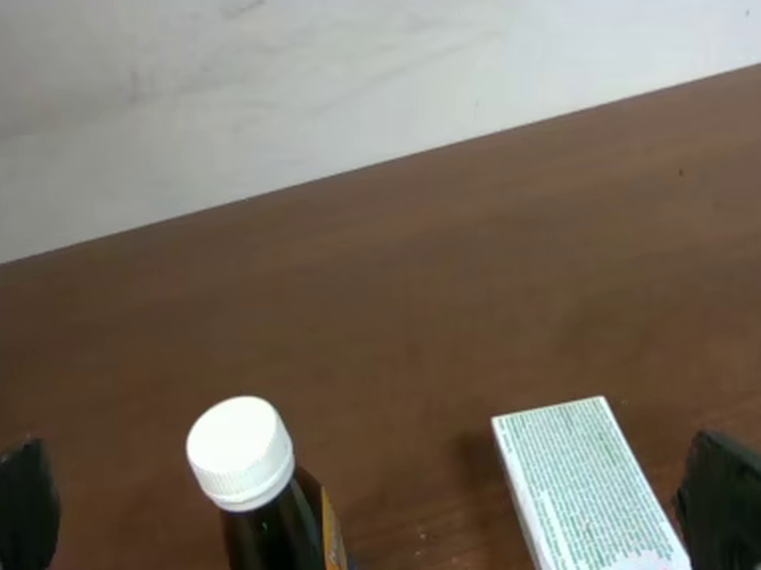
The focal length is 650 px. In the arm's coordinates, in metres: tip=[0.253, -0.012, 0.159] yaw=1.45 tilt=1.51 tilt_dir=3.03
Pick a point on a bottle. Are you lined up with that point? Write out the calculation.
Bottle: pixel (285, 549)
Where the gripper would land if lowered vertically: below the image
Offset right in the image ≈ -0.045 m
Offset up in the image ≈ 0.052 m
Image right, in the arm's axes = (cos(yaw), sin(yaw)) = (cos(1.45), sin(1.45)) = (0.121, 0.993)
Image up, in the arm's axes = (-sin(yaw), cos(yaw)) = (-0.993, 0.121)
Move = offset right × image right + offset up × image up = -0.045 × (0.121, 0.993) + 0.052 × (-0.993, 0.121) = (-0.057, -0.038) m
Goal = tip + move = (0.253, -0.012) + (-0.057, -0.038) = (0.196, -0.050) m
Length of the move = √((-0.057)² + (-0.038)²) = 0.069 m
Lined up (within 0.02 m)? 0.069 ≥ 0.02, so no
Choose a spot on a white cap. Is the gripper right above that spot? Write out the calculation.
White cap: pixel (238, 439)
Where the gripper would land if lowered vertically: below the image
Offset right in the image ≈ -0.047 m
Offset up in the image ≈ 0.059 m
Image right, in the arm's axes = (cos(yaw), sin(yaw)) = (cos(1.45), sin(1.45)) = (0.121, 0.993)
Image up, in the arm's axes = (-sin(yaw), cos(yaw)) = (-0.993, 0.121)
Move = offset right × image right + offset up × image up = -0.047 × (0.121, 0.993) + 0.059 × (-0.993, 0.121) = (-0.064, -0.040) m
Goal = tip + move = (0.253, -0.012) + (-0.064, -0.040) = (0.189, -0.052) m
Length of the move = √((-0.064)² + (-0.040)²) = 0.075 m
Lined up (within 0.02 m)? 0.075 ≥ 0.02, so no
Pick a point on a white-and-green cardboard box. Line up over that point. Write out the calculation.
White-and-green cardboard box: pixel (604, 547)
Where the gripper would land if lowered vertically: below the image
Offset right in the image ≈ 0.052 m
Offset up in the image ≈ 0.079 m
Image right, in the arm's axes = (cos(yaw), sin(yaw)) = (cos(1.45), sin(1.45)) = (0.121, 0.993)
Image up, in the arm's axes = (-sin(yaw), cos(yaw)) = (-0.993, 0.121)
Move = offset right × image right + offset up × image up = 0.052 × (0.121, 0.993) + 0.079 × (-0.993, 0.121) = (-0.072, 0.061) m
Goal = tip + move = (0.253, -0.012) + (-0.072, 0.061) = (0.181, 0.049) m
Length of the move = √((-0.072)² + 0.061²) = 0.094 m
Already lined up (within 0.02 m)? 0.094 ≥ 0.02, so no
